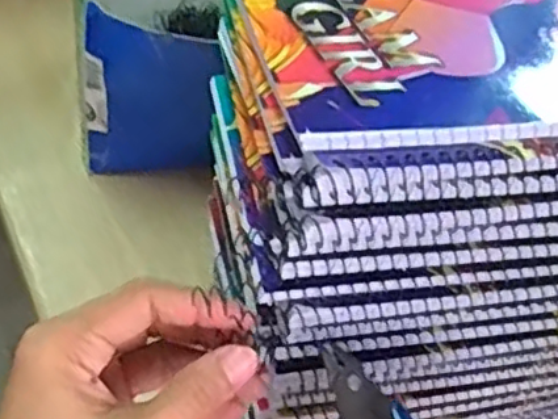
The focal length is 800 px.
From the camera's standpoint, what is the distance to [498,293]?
318mm

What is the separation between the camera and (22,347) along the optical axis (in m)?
0.277

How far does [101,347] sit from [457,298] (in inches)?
5.45

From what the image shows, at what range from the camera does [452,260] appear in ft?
0.987

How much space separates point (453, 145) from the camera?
26.7 cm

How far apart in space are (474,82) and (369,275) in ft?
0.261

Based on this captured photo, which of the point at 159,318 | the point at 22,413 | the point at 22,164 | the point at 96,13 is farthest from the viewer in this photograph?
the point at 22,164

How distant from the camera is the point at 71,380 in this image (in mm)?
275

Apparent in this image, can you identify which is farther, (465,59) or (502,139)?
(465,59)

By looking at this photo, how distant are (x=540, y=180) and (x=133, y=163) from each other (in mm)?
352

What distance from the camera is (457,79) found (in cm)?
29.1

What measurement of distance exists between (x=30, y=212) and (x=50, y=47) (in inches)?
7.03

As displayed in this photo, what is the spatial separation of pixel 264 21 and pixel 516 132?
10.6cm

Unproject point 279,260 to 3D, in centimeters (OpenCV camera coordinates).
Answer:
(0.0, 1.9, 28.8)

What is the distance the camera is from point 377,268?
0.295 metres

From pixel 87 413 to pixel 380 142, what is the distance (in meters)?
0.135

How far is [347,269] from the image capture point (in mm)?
293

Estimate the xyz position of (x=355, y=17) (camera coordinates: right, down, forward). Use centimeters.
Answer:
(3.0, -7.6, 31.9)

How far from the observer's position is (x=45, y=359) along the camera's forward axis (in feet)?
0.894

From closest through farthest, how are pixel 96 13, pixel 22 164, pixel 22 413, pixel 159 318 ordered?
pixel 22 413 < pixel 159 318 < pixel 96 13 < pixel 22 164

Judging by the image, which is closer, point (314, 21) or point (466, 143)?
point (466, 143)

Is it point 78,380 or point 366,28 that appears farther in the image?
point 366,28

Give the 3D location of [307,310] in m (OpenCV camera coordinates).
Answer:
(0.011, 0.038, 0.300)
